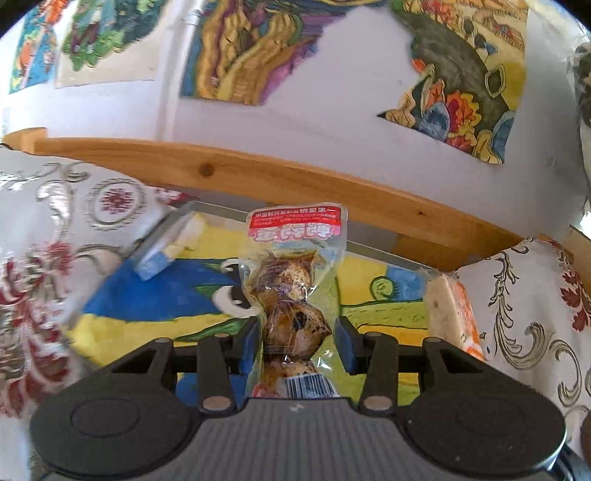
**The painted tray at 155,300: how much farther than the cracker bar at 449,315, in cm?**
My estimate is 7.9 centimetres.

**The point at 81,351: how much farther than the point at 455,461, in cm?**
My estimate is 11.8 centimetres.

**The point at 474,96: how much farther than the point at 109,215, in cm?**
My estimate is 7.2 centimetres.

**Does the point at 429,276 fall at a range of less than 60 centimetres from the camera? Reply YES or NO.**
YES.

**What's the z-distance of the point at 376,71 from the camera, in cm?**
It's about 31.1 centimetres away.

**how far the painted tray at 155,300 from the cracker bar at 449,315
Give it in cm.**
Estimated: 26.0 centimetres.

